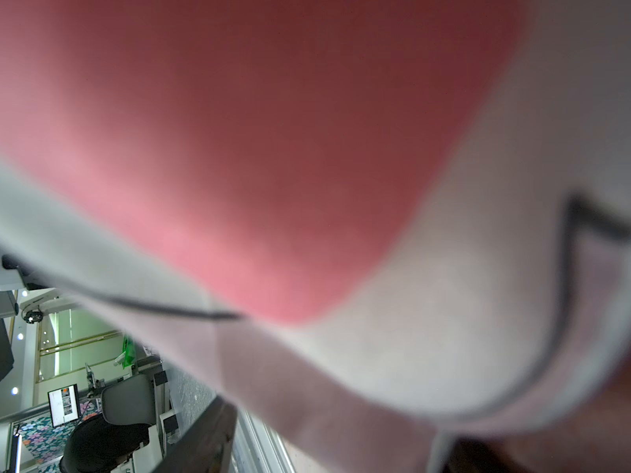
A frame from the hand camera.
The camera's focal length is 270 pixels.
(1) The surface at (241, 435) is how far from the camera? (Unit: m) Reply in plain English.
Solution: From where the picture was taken, the surface at (241, 435) is about 0.243 metres away.
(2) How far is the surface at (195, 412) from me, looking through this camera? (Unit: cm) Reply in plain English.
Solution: The surface at (195, 412) sits 40.7 centimetres from the camera.
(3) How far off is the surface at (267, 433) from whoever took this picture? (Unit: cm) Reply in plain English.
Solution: The depth of the surface at (267, 433) is 20.6 centimetres.
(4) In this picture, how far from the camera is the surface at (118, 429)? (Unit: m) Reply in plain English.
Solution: Along the camera's viewing axis, the surface at (118, 429) is 1.516 metres out.
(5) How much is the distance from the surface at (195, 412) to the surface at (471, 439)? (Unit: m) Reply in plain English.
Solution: From the surface at (195, 412) to the surface at (471, 439) it is 0.455 metres.
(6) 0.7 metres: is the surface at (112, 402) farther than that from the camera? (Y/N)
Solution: Y
